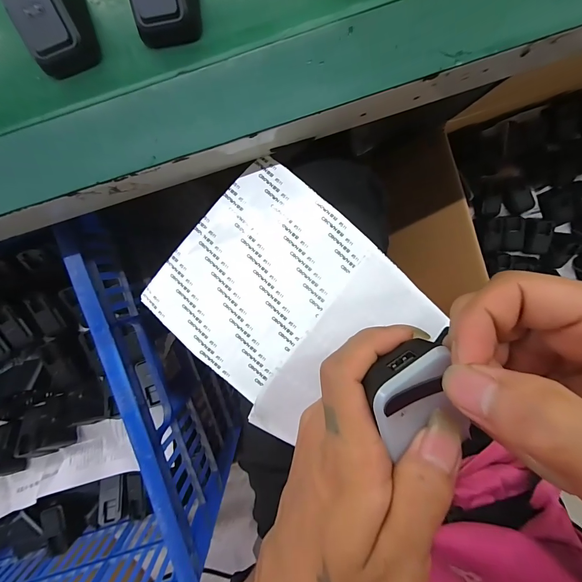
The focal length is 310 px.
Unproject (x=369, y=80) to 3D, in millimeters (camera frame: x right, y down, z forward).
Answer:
(51, -137, 192)

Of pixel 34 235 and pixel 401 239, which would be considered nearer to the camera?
pixel 34 235

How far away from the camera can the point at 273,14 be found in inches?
7.85

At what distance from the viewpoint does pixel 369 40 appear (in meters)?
0.191

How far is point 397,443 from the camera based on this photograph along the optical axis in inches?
5.50

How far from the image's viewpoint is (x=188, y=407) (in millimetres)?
472

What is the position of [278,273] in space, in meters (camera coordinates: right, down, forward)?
(-0.012, -0.016, 0.254)

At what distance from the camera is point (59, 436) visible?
1.407ft

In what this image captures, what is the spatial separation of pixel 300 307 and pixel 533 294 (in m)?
0.160

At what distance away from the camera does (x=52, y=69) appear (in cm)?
19.2

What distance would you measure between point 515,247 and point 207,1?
63.8 centimetres

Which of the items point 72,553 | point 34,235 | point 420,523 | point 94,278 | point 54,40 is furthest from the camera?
point 72,553

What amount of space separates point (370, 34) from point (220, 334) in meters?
0.242

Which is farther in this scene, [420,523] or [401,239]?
[401,239]

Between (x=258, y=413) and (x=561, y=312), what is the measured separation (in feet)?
0.651

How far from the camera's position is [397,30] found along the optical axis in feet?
0.627

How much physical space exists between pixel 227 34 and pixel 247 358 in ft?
0.798

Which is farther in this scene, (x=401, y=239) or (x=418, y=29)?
(x=401, y=239)

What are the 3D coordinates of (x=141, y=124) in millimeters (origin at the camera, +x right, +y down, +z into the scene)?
(-103, -114, 197)

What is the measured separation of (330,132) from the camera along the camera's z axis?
0.236 m

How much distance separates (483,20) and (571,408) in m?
0.232

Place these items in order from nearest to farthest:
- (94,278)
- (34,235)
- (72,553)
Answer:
(94,278) < (34,235) < (72,553)

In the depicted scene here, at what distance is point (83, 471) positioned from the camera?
0.445m
